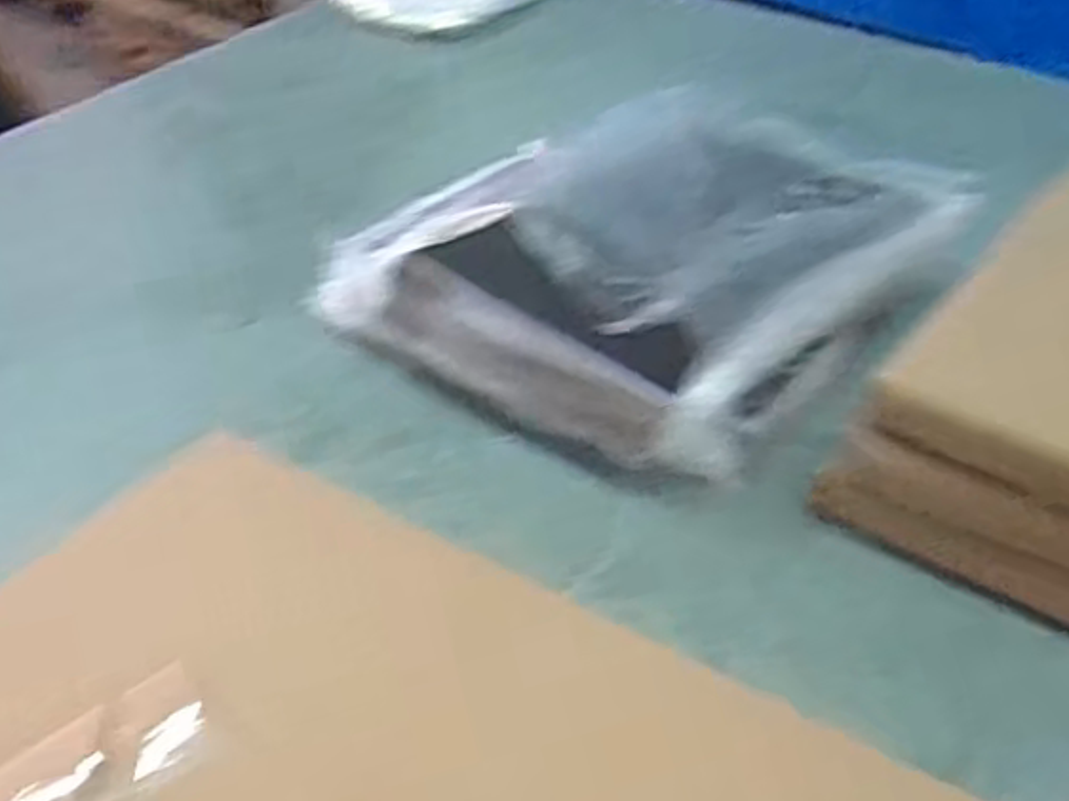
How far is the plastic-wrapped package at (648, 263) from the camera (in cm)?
91.5
